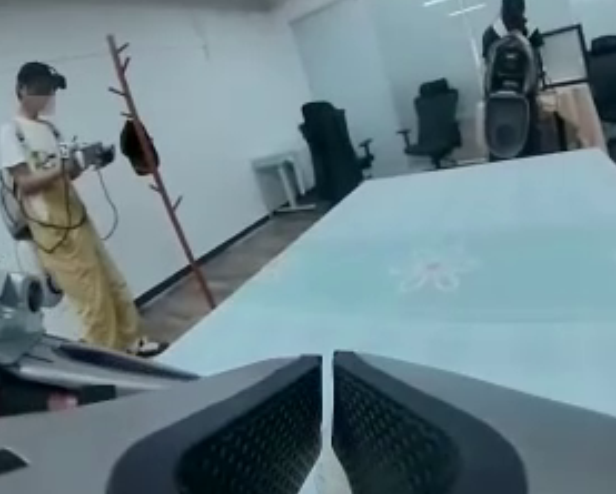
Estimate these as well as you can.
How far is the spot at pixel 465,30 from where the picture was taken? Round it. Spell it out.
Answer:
Two hundred seventy-one centimetres
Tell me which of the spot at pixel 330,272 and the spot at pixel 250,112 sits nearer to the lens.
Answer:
The spot at pixel 330,272
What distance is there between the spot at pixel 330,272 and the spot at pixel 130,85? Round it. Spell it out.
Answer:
Two hundred seventy-five centimetres
